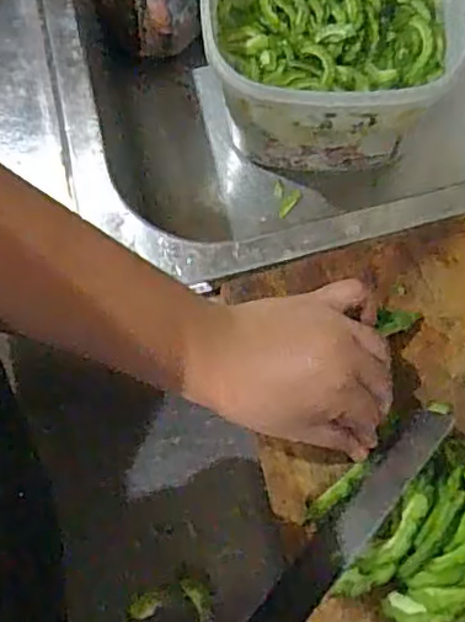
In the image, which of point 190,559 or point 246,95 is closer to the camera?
point 190,559

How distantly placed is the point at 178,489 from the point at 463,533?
0.176 metres

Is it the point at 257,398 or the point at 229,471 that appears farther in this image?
the point at 229,471

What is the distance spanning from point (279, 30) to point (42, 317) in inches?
14.47

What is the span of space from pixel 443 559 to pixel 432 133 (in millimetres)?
446

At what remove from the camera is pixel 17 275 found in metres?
0.330

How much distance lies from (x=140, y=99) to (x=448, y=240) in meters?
0.391

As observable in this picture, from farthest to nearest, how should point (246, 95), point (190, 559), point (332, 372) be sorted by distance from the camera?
point (246, 95), point (190, 559), point (332, 372)

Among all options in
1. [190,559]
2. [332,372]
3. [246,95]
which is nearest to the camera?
[332,372]

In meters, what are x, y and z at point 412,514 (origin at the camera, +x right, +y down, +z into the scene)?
(0.102, 0.111, 0.398)

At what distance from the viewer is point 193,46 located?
667mm

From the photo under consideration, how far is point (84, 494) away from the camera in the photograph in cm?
46.1

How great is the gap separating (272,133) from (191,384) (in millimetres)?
292

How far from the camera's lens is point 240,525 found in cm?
45.7

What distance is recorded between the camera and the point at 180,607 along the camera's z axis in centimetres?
44.5

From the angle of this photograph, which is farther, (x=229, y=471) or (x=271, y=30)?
(x=271, y=30)

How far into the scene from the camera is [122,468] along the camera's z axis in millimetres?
465

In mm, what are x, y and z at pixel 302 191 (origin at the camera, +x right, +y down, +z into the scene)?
(70, -122, 676)

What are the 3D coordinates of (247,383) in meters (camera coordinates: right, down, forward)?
(0.009, 0.038, 0.384)

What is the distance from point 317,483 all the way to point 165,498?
10.1 cm

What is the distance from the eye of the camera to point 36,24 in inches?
20.77

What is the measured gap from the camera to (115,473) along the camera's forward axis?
464 mm

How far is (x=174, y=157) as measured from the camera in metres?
0.712
